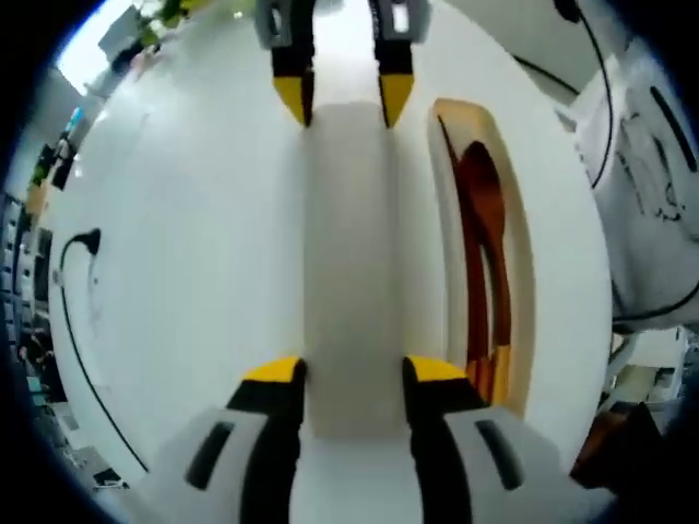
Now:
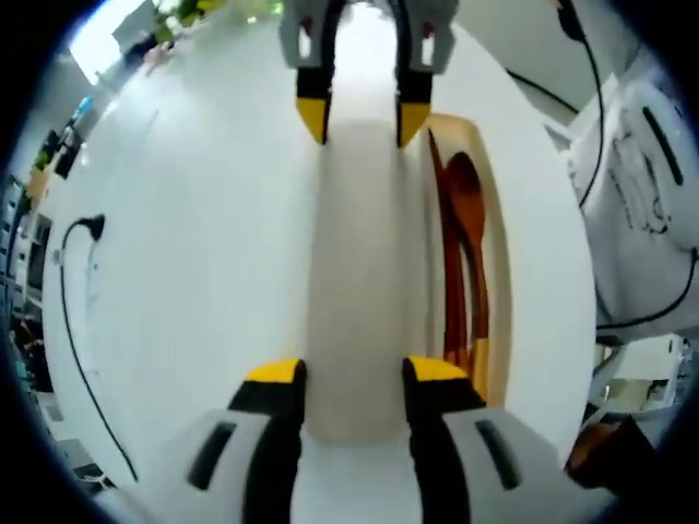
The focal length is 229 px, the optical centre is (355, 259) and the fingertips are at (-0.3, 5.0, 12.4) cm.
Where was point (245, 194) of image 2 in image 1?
[234, 195]
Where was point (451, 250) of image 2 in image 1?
[472, 251]
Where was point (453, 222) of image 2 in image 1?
[473, 220]
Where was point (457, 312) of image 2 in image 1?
[478, 318]
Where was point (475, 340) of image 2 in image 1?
[497, 347]
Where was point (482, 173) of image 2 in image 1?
[499, 164]
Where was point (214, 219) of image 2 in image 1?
[206, 226]
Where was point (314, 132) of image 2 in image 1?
[296, 114]
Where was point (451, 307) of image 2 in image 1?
[473, 312]
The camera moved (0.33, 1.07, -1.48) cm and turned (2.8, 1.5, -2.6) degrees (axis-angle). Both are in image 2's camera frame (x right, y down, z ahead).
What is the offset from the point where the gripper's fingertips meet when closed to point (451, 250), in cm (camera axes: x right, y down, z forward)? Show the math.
Match in image 1: (472, 251)
Lens distortion: small
With the camera's turn undone = (472, 251) rotated by (-2.8, -1.5, 2.6) degrees = (465, 267)
Shift in y = 267 − 250 = 17 px
Pixels from centre = 267 − 259 = 8 px
Depth = (focal length × move down − pixels from centre × move ahead) / shift = (229 × 1.07 − 8 × (-1.48)) / 17 = (245.03 − (-11.84)) / 17 = 256.87 / 17 = 15.1 cm
Right of the camera ≈ 6.7 cm
Down from the camera ≈ -0.6 cm
Offset = (right, down, depth) − fingertips = (6.7, -0.6, 15.1) − (-0.3, 5.0, 12.4) = (7.0, -5.6, 2.7) cm
If I closed now, would that point be between the fingertips? no
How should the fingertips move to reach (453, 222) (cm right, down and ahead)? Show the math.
Match in image 1: (473, 220)
Lens distortion: small
With the camera's turn undone = (473, 220) rotated by (-2.8, -1.5, 2.6) degrees = (466, 237)
Shift in y = 237 − 222 = 15 px
Pixels from centre = 237 − 259 = -22 px
Depth = (focal length × move down − pixels from centre × move ahead) / shift = (229 × 1.07 − (-22) × (-1.48)) / 15 = (245.03 − 32.56) / 15 = 212.47 / 15 = 14.2 cm
Right of the camera ≈ 6.5 cm
Down from the camera ≈ -2.5 cm
Offset = (right, down, depth) − fingertips = (6.5, -2.5, 14.2) − (-0.3, 5.0, 12.4) = (6.8, -7.5, 1.8) cm
If I closed now, would that point be between the fingertips? no
